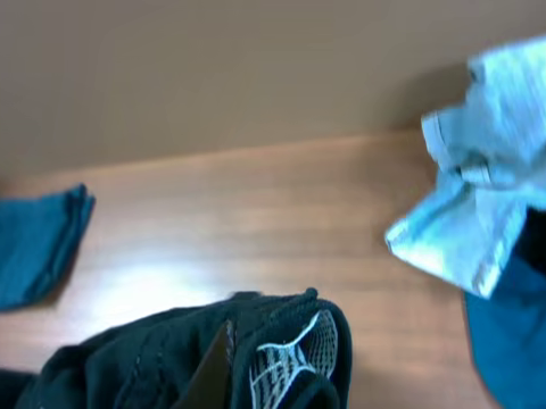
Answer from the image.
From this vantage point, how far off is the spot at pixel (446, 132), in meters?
about 0.476 meters

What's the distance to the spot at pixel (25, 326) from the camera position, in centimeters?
about 63.4 centimeters

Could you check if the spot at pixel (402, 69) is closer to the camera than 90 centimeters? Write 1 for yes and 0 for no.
1

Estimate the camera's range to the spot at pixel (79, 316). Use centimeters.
about 61.4 centimeters

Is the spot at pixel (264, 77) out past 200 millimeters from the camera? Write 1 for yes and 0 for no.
1

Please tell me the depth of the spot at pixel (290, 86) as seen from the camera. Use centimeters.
about 56.4 centimeters

